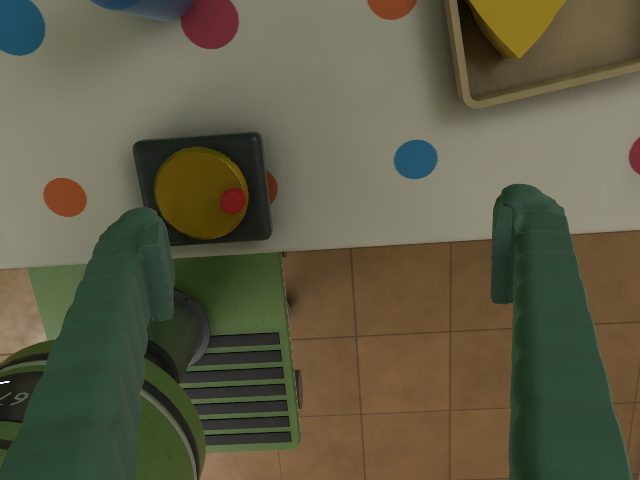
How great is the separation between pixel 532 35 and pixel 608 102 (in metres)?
0.145

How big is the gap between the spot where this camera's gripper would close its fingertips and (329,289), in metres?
1.385

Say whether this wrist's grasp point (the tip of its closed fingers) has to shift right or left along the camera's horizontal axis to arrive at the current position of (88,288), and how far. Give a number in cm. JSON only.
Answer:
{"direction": "left", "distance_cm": 7.7}

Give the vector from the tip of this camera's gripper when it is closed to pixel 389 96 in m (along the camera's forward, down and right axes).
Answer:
(0.368, -0.166, 0.077)

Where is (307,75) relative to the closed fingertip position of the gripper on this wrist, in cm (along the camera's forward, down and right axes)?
(36.4, -18.9, -1.8)

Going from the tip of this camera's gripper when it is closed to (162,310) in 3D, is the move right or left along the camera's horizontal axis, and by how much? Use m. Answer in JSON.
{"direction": "left", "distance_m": 0.066}

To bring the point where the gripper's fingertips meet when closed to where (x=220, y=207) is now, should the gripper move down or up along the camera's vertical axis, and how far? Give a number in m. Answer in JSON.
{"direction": "up", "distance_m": 0.037}

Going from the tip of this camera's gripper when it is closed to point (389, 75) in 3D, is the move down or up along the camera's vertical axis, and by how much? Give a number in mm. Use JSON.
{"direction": "up", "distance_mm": 188}

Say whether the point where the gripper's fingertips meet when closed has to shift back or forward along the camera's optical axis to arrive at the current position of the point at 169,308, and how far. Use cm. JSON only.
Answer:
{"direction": "back", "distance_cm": 3.0}

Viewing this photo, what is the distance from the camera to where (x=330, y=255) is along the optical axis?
1.572 metres

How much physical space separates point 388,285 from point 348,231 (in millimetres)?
968

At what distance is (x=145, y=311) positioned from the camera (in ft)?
0.619

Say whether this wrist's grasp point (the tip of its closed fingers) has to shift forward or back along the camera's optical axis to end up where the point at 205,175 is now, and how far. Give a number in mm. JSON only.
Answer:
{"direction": "forward", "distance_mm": 351}

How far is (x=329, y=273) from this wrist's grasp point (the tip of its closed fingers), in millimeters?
1362

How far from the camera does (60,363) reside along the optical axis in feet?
0.405

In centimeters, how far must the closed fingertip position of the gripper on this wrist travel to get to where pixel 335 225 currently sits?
42.3

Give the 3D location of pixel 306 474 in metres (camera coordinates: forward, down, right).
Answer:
(1.853, 0.839, -0.048)

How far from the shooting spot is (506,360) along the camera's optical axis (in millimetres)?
1671

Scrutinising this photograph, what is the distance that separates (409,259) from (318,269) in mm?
278

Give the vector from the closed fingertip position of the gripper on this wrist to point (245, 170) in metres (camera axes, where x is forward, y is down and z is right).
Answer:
(0.358, -0.079, -0.089)
